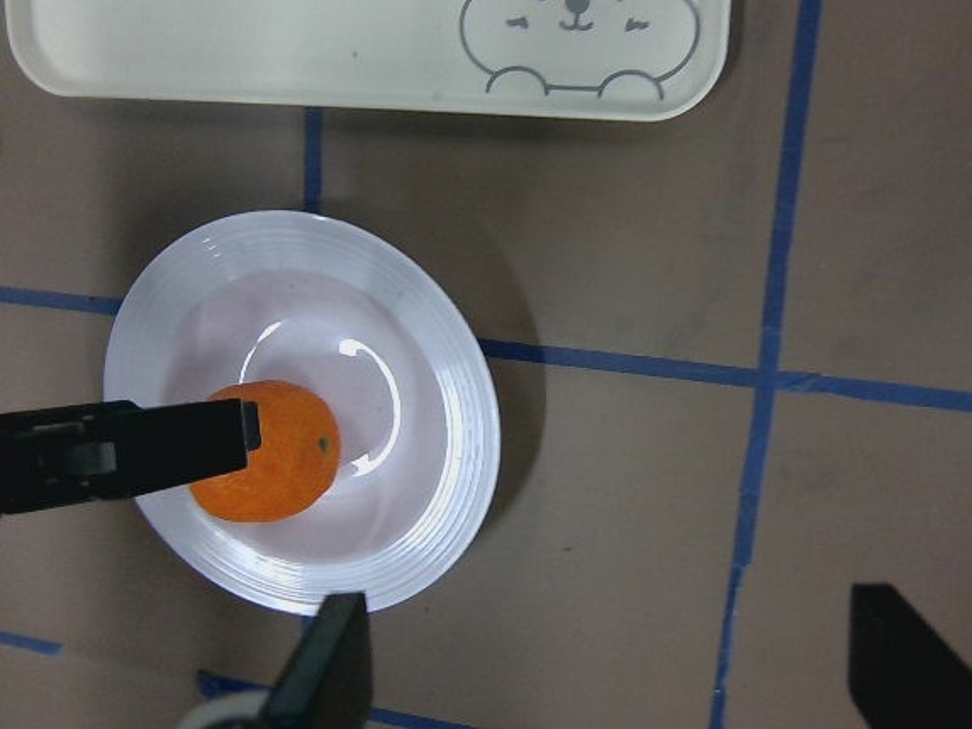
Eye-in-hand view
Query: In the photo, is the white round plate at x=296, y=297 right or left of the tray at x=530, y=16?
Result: Left
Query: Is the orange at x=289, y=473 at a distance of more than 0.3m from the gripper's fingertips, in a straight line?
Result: Nope
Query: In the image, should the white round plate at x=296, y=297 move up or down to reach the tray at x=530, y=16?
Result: Up
